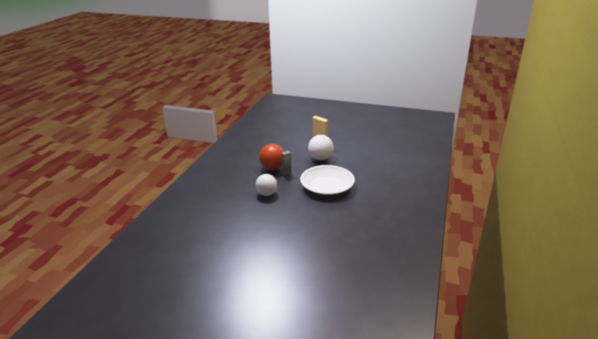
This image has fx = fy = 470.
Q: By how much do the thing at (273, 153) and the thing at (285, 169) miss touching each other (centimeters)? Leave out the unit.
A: 0.6
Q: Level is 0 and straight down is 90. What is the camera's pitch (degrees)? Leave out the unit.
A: 30
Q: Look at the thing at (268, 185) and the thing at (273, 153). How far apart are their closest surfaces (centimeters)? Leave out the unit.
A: 5.5
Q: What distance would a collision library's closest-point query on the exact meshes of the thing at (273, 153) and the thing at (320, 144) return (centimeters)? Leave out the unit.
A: 5.9
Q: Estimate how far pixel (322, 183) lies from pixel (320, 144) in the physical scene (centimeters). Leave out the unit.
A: 10.3
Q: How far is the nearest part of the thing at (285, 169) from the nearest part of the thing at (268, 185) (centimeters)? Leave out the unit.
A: 5.5
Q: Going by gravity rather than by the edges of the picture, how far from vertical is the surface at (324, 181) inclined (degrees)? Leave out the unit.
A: 90
